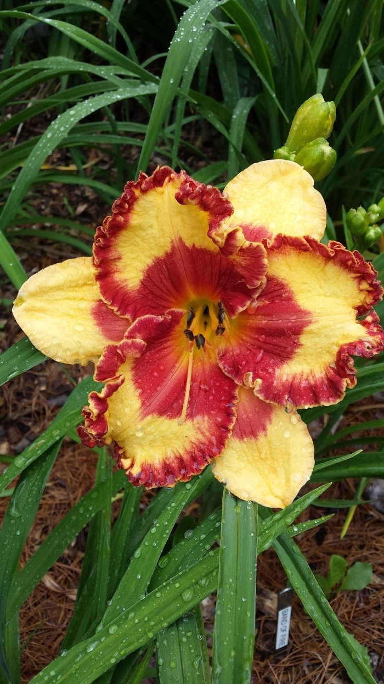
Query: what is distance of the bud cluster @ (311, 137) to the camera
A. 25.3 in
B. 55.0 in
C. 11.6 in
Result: C
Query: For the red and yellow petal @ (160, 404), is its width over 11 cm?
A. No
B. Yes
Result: A
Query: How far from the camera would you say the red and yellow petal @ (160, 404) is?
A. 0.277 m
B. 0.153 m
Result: A
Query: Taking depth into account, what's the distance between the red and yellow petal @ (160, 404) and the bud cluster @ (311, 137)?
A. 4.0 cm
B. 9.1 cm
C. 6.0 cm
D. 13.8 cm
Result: D
